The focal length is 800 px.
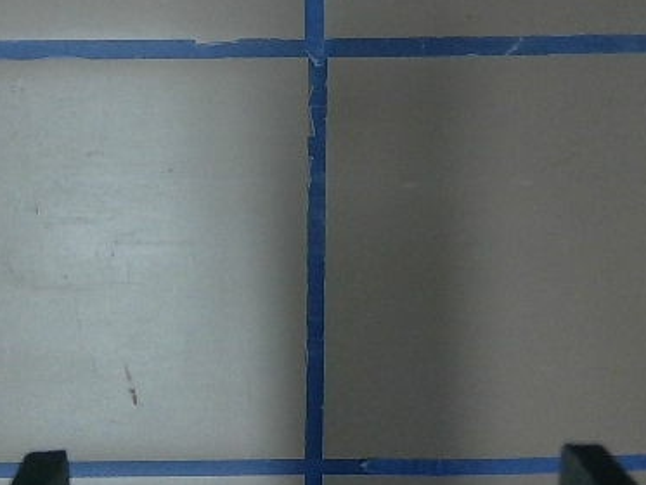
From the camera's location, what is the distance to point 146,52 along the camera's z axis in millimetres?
408

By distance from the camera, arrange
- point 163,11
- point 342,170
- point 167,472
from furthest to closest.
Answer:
point 167,472 > point 342,170 > point 163,11

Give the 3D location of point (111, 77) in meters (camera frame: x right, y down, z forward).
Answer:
(-0.111, -0.087, 0.410)

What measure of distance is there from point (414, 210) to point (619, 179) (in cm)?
11.1

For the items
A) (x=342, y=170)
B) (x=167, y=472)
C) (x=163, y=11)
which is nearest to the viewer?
(x=163, y=11)

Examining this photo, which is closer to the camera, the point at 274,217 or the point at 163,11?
the point at 163,11

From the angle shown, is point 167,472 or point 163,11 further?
point 167,472

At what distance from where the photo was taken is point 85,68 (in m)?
0.408

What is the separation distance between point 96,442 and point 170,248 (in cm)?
12.4

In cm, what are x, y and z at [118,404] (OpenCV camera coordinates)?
(-11.7, 9.2, 45.8)

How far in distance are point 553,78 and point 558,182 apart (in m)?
0.056

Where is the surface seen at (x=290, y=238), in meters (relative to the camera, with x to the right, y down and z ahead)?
(-0.018, -0.002, 0.442)

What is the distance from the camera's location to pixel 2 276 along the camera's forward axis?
433mm

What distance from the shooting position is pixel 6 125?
0.412m

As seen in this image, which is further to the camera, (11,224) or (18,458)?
(18,458)

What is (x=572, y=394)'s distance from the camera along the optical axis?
1.576ft

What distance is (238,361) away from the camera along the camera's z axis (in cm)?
45.8

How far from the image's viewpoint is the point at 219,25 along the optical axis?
40.9 cm

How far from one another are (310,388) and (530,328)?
0.419ft

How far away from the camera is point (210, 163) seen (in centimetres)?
42.7

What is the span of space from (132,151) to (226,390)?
14.6 centimetres

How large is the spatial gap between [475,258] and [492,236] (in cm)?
1.6

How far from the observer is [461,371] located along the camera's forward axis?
471mm
